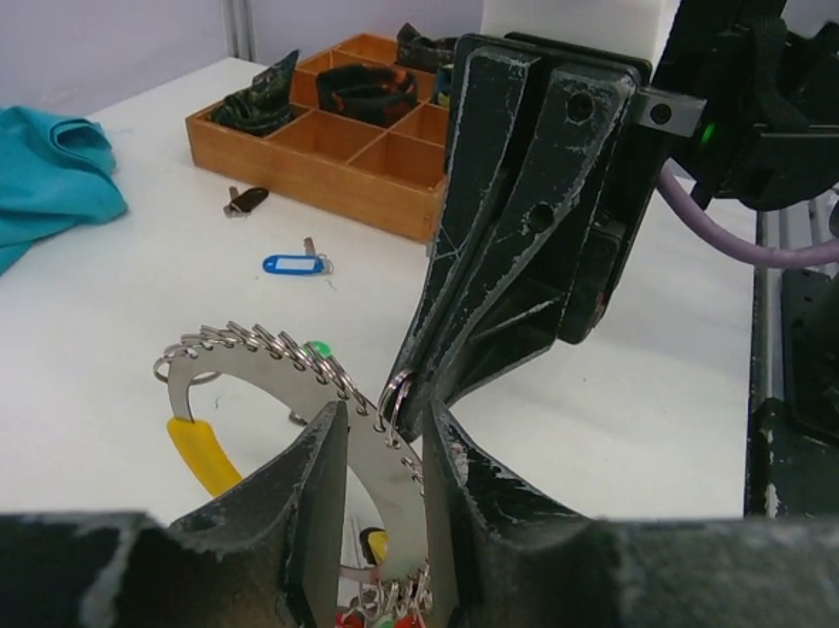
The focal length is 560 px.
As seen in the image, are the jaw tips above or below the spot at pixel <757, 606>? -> The jaw tips appear above the spot at pixel <757, 606> in the image.
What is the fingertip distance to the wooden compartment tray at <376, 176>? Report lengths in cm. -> That's about 34.7 cm.
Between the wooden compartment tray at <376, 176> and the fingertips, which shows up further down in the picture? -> In the picture, the fingertips appear further down.
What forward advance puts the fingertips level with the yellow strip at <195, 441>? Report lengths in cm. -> Around 2.1 cm forward.
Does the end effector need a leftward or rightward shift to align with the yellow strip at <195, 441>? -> I'd say left.
